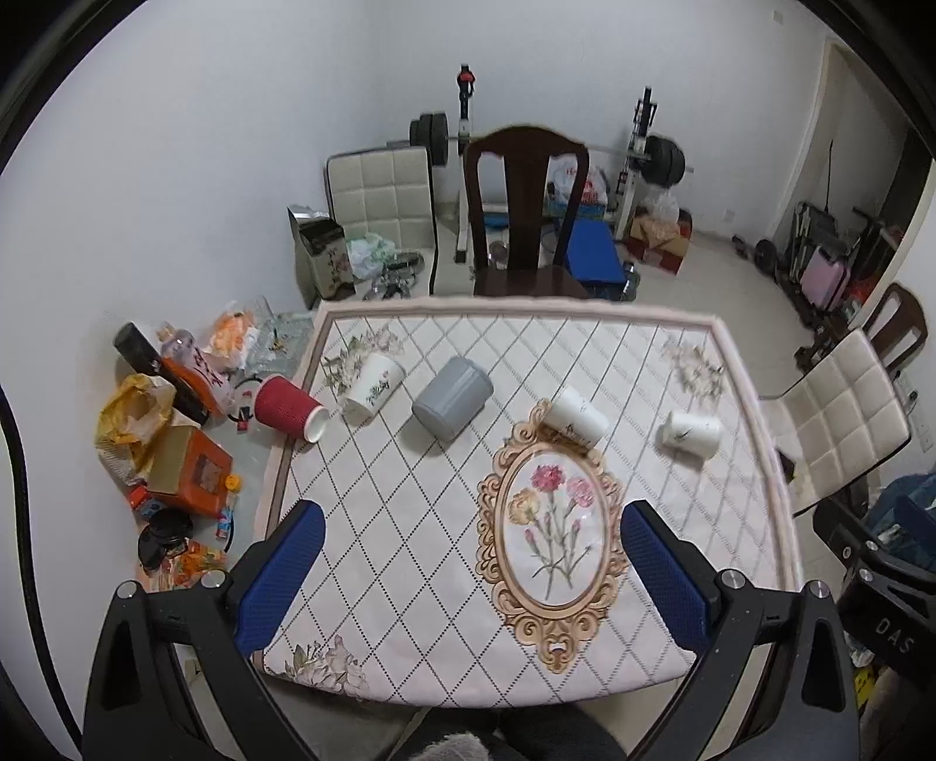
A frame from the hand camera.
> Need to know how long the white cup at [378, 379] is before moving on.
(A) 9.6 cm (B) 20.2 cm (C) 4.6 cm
A
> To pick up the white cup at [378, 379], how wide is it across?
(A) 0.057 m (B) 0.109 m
A
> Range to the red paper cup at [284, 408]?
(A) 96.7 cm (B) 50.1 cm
B
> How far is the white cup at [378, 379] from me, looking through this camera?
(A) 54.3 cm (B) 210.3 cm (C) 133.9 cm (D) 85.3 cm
A
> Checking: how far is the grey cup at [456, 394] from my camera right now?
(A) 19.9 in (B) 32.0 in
A
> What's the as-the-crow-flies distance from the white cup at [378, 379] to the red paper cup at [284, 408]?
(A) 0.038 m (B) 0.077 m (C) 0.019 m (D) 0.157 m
D
